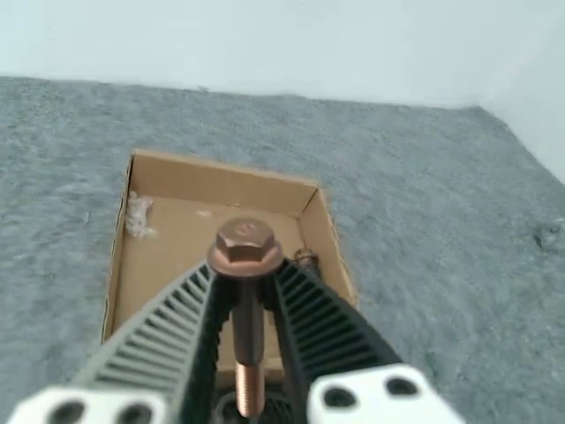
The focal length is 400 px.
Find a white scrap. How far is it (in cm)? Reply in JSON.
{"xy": [138, 203], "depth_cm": 29.3}
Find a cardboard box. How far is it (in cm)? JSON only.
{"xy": [197, 194], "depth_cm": 32.9}
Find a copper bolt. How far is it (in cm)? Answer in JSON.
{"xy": [245, 253], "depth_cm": 10.3}
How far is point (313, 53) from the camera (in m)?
0.482
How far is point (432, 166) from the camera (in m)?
0.509
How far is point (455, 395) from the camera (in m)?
0.290
